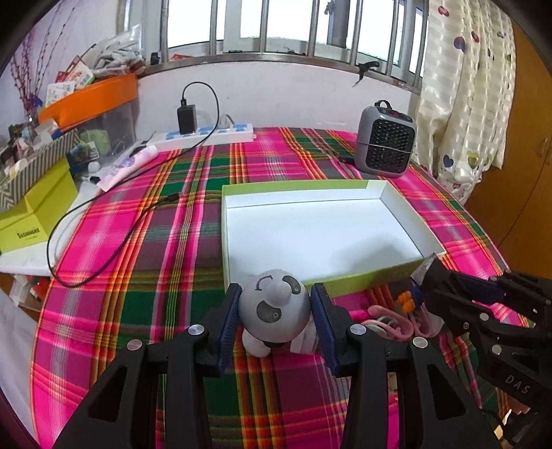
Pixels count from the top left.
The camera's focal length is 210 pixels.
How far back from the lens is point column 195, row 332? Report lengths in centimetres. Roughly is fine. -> 8 cm.
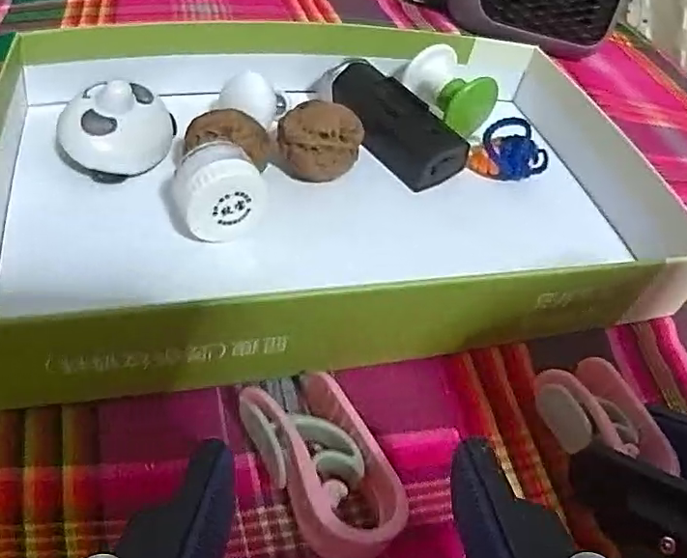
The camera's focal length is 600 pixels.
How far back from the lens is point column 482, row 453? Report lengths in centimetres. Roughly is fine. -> 11 cm.
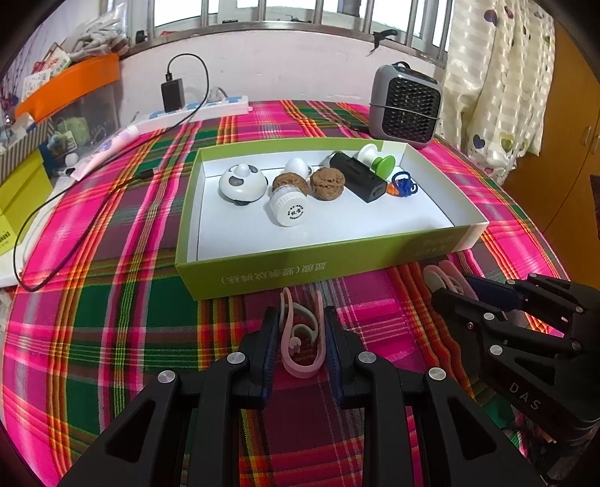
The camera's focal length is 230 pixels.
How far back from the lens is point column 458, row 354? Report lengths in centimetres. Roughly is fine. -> 12 cm.
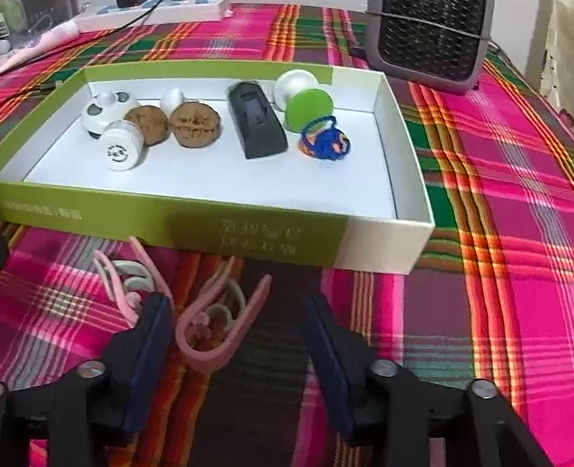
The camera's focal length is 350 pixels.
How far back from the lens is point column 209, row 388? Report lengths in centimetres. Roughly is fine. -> 12 cm.
